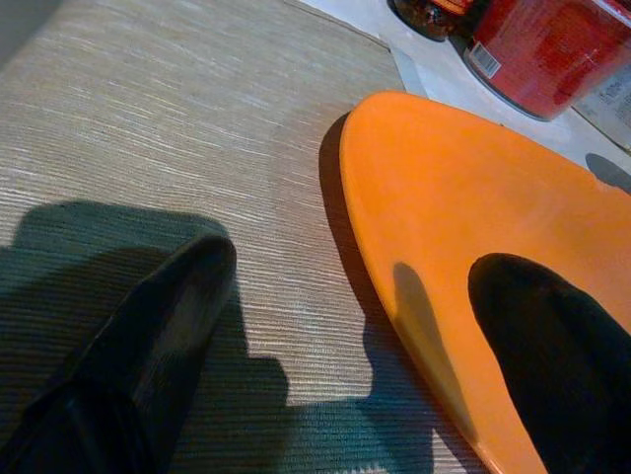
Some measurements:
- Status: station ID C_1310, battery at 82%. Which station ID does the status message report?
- The status message reports station ID C_1310.
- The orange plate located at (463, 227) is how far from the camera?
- approximately 17.4 centimetres
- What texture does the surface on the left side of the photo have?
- It has a fine ribbed texture, with many thin lines running across it.
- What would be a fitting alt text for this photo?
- Two dark gripper fingers reach over a ribbed surface and a smooth orange dish, with a red container behind.
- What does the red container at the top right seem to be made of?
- It seems to be made of metal, like a tin can.
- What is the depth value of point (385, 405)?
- approximately 11.1 centimetres
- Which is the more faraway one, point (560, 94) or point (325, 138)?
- point (560, 94)
